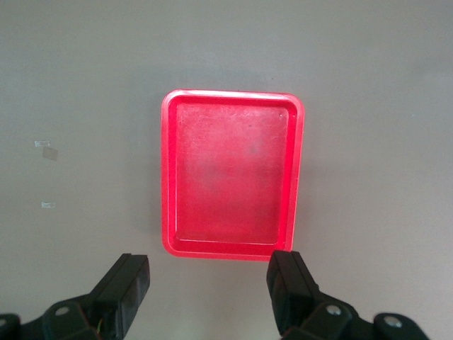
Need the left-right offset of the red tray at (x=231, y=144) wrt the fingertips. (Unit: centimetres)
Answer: Right: 2.1cm
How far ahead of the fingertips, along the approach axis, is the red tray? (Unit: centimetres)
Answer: 39.3cm
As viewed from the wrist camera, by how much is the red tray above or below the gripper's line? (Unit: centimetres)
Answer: Up: 6.7cm
